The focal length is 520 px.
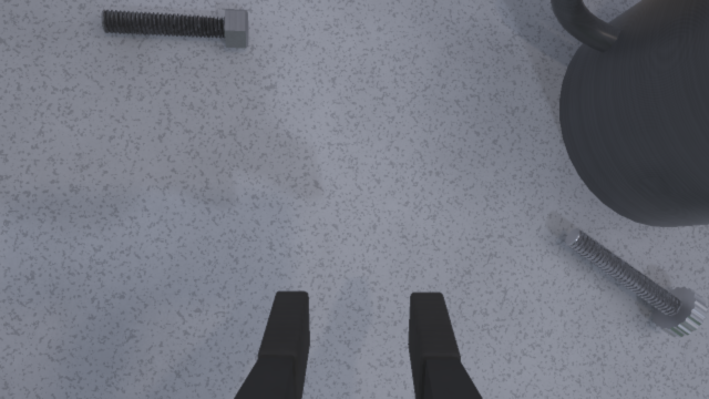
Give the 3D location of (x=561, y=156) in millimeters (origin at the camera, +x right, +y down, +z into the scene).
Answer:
(84, -17, 211)

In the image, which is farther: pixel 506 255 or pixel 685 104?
pixel 506 255

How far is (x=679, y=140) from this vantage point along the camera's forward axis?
15.9 cm

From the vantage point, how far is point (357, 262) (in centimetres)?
19.2

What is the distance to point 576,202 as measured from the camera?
8.28 inches

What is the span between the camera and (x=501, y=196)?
0.671 ft

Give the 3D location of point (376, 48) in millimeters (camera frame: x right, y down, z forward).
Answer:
(8, -59, 202)

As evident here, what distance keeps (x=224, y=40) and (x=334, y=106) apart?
0.047 metres

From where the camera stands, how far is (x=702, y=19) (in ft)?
0.476

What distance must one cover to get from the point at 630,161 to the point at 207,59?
154 millimetres

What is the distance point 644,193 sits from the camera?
0.188m

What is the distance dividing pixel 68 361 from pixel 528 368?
0.535 feet

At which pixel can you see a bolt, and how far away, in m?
(181, 24), 0.180 m

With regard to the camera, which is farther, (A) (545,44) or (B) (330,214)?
(A) (545,44)

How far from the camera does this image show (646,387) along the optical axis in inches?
8.15

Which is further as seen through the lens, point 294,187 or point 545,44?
point 545,44

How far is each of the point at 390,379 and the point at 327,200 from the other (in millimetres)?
69

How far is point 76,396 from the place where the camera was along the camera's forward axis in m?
0.170
